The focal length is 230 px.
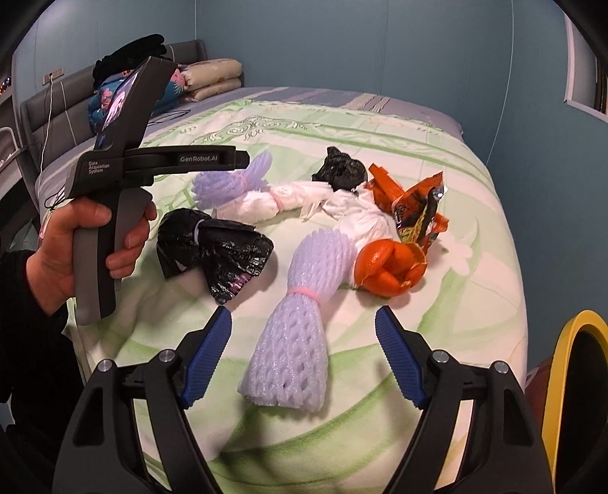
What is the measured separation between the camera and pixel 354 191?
0.273 m

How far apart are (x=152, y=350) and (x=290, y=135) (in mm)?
494

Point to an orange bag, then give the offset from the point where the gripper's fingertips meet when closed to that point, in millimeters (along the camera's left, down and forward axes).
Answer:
(391, 269), offset (-68, -18, 45)

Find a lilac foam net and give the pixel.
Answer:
(300, 326)

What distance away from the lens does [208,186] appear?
0.220 m

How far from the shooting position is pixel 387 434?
106mm

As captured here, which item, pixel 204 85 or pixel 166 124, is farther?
pixel 204 85

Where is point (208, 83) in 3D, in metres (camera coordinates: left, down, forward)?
(0.713, -1.223, 1.330)

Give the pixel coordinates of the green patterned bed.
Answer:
(471, 288)

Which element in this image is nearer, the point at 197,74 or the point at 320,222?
the point at 320,222

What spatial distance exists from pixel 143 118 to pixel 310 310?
0.178 meters

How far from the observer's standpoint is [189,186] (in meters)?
0.342

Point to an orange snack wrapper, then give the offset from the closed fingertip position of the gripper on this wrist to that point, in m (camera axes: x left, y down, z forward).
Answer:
(414, 205), offset (-0.110, -0.078, 0.085)

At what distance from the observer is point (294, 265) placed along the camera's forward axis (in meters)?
0.175

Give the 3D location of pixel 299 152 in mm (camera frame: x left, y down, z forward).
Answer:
(7, -179, 420)

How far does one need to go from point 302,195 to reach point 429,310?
0.596 ft

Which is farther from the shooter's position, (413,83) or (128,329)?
(413,83)

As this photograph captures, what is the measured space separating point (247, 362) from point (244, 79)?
2.254 metres

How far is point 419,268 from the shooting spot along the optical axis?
180 millimetres

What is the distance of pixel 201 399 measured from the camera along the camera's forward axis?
12.5 cm

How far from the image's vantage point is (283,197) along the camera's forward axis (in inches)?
10.17
